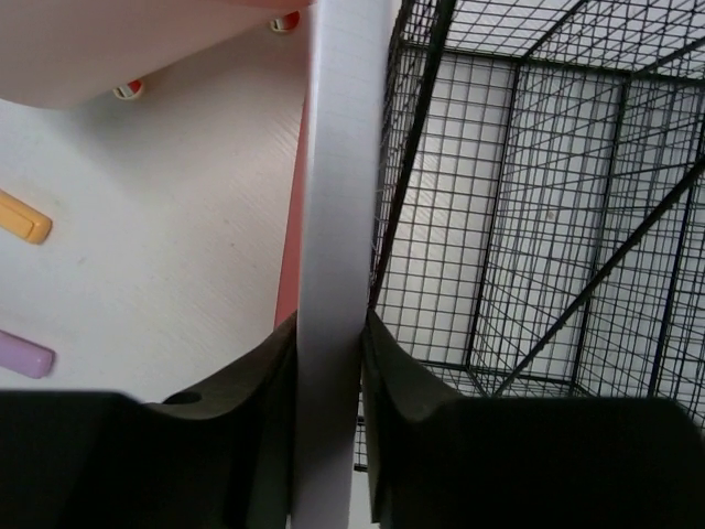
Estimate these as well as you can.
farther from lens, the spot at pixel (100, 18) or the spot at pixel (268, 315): The spot at pixel (268, 315)
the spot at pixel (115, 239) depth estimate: 13 inches
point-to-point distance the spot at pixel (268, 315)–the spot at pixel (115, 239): 5 inches
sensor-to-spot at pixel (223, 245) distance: 14 inches
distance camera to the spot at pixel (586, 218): 13 inches
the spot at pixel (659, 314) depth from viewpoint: 14 inches
